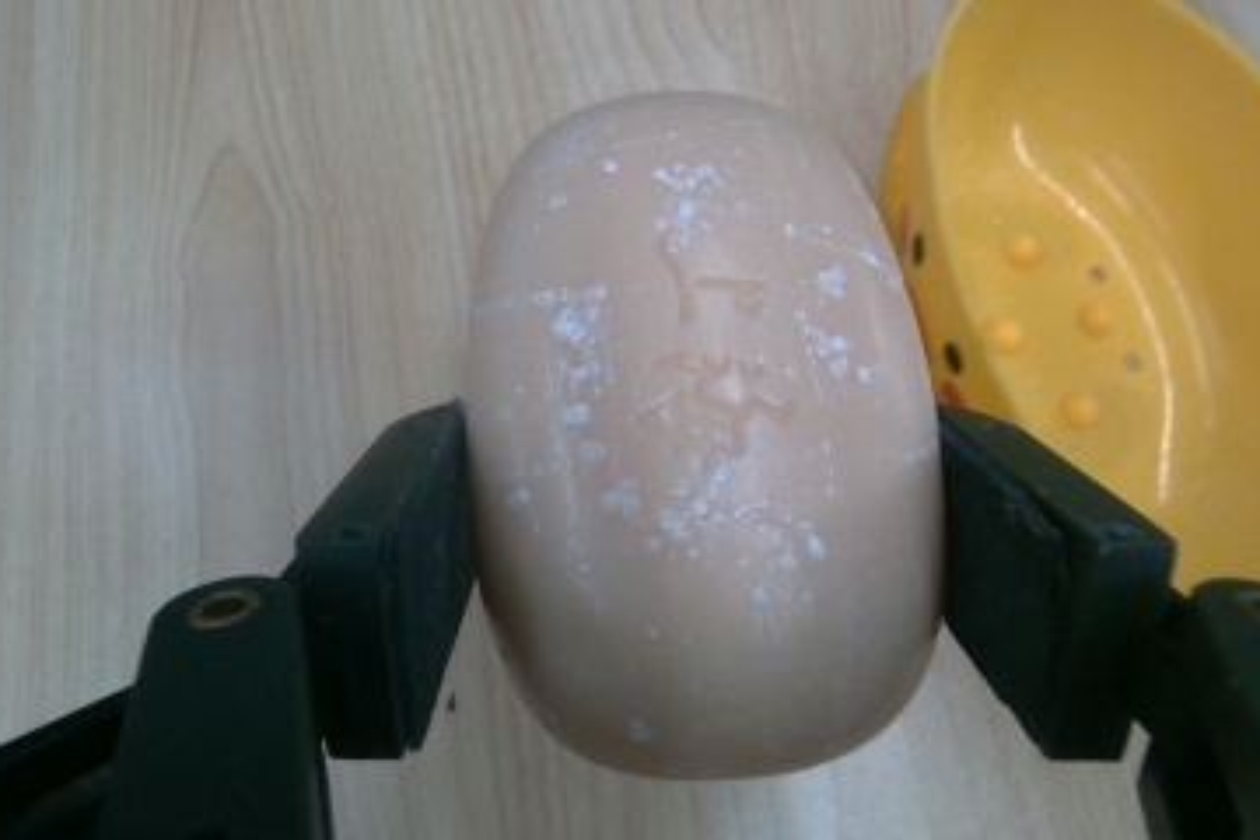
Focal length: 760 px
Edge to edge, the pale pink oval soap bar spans 5 centimetres.
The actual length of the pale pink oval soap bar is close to 8 centimetres.
